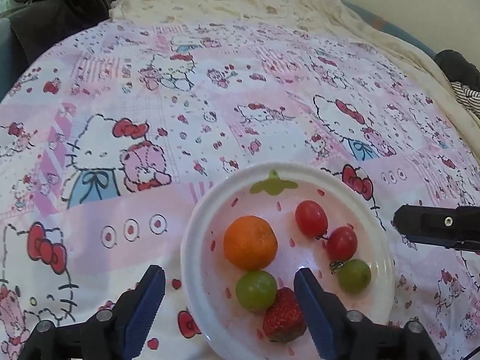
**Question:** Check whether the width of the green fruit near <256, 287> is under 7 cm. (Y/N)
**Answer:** Y

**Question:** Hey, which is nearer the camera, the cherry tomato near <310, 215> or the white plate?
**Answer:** The white plate, I think.

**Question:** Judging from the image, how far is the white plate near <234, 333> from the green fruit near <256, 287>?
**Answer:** roughly 3.9 cm

